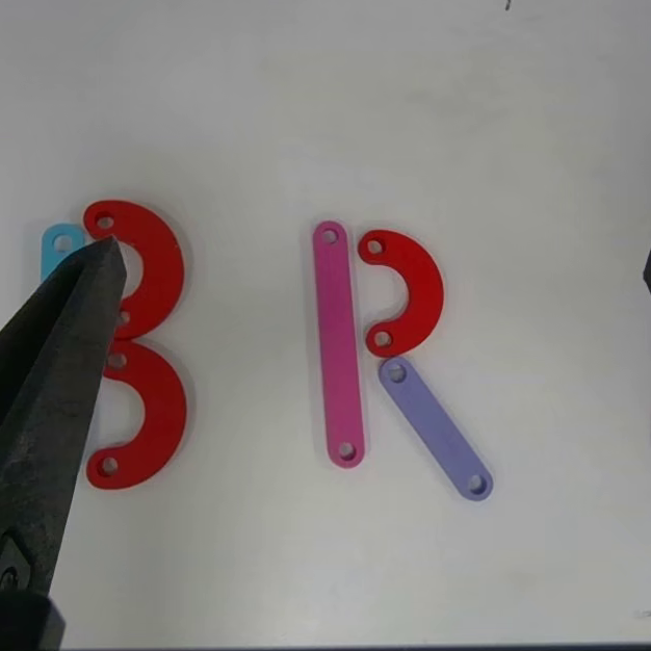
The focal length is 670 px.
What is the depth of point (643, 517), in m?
0.36
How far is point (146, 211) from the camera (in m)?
0.35
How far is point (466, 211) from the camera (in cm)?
38.3
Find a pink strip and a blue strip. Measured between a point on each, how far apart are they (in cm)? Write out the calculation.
Pink strip: at (338, 340), depth: about 35.2 cm
Blue strip: at (66, 233), depth: about 33.8 cm
Difference in the image plane: about 14.8 cm
Depth difference = 35.2 - 33.8 = 1.4 cm
Total distance = sqrt(difference in the image plane^2 + depth difference^2) = sqrt(14.8^2 + 1.4^2) = 14.9 cm
